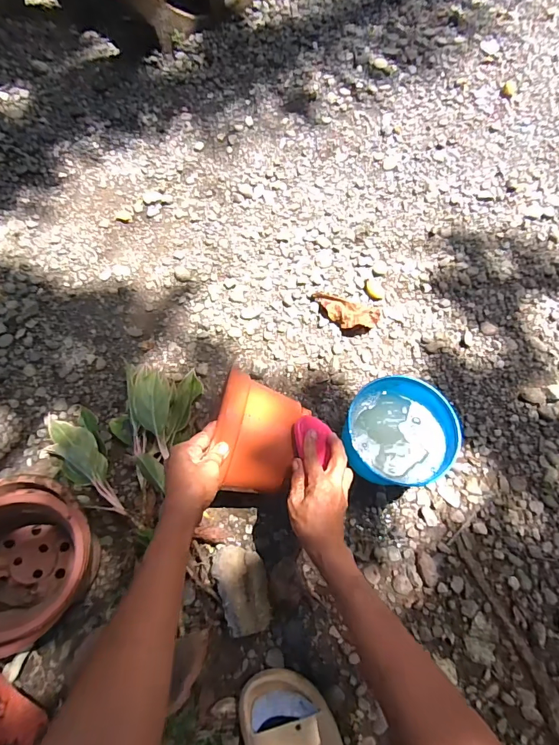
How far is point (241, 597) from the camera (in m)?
0.570
